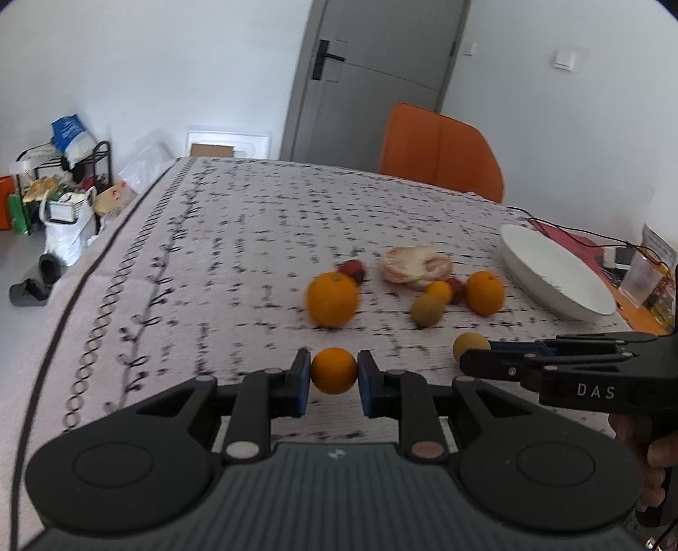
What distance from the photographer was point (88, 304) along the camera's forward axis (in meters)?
0.174

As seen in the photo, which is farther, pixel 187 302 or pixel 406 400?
pixel 187 302

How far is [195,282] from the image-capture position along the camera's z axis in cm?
22.4

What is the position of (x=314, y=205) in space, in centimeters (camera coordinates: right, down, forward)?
(-2.7, -9.6, 38.3)

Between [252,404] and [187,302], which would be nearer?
[252,404]

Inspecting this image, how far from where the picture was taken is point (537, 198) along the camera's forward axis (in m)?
1.049

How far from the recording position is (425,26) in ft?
4.262

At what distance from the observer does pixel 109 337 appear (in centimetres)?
16.2

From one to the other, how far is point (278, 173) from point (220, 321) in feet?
1.079

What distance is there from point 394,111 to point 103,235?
2.511ft

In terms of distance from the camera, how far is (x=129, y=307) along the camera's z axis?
0.611 feet

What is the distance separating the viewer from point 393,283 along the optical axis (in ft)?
0.939

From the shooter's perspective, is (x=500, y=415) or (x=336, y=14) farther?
(x=336, y=14)

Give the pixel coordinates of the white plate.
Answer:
(550,276)

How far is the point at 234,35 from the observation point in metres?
1.180

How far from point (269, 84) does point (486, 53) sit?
1178 mm

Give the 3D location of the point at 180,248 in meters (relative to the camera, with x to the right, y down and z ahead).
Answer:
(-0.136, -0.030, 0.251)

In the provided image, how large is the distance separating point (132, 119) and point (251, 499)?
190.9 centimetres
